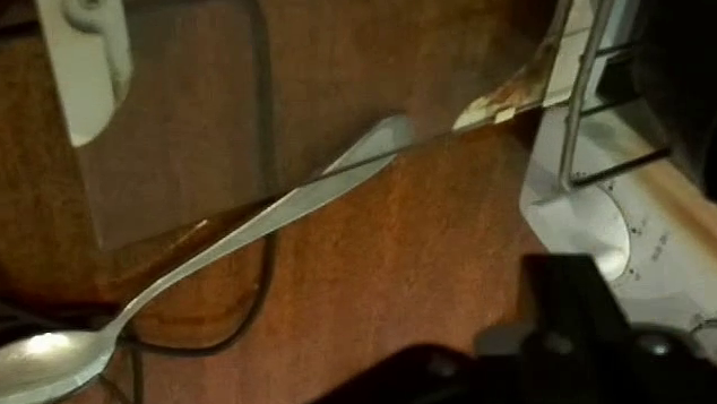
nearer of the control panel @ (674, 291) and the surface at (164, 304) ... the control panel @ (674, 291)
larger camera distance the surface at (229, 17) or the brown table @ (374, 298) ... the brown table @ (374, 298)
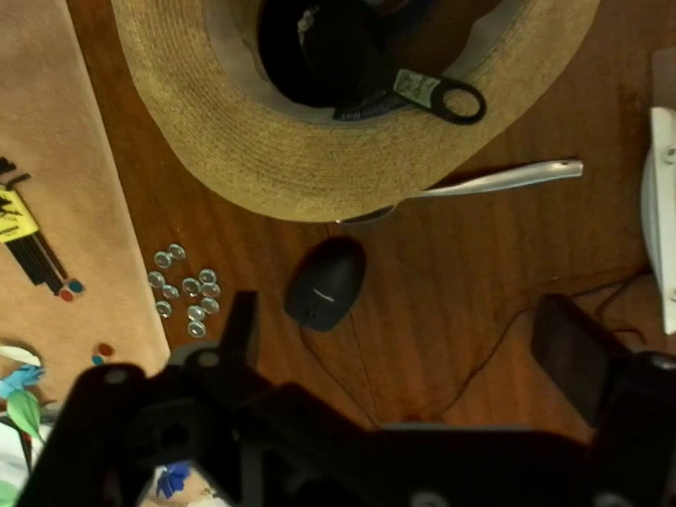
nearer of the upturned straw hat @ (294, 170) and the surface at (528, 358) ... the upturned straw hat @ (294, 170)
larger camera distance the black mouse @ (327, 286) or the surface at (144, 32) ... the black mouse @ (327, 286)
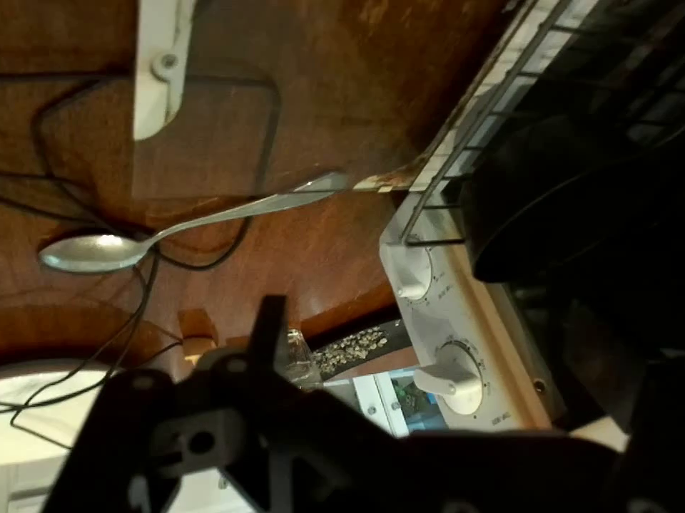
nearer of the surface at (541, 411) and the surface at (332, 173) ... the surface at (541, 411)
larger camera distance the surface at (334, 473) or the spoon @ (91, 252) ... the spoon @ (91, 252)
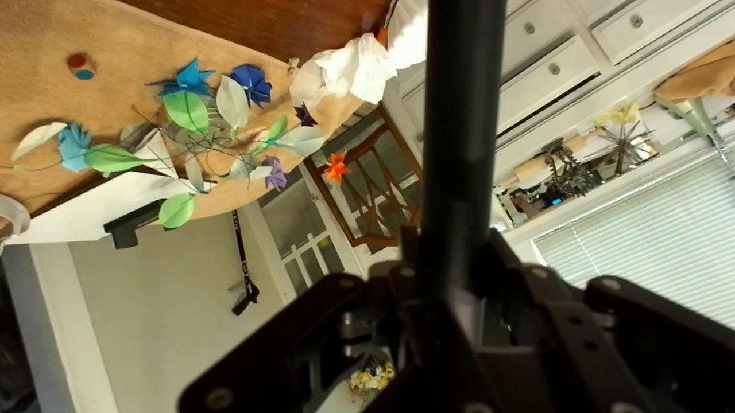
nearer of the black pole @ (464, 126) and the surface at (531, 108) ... the black pole @ (464, 126)
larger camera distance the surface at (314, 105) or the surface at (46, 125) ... the surface at (314, 105)
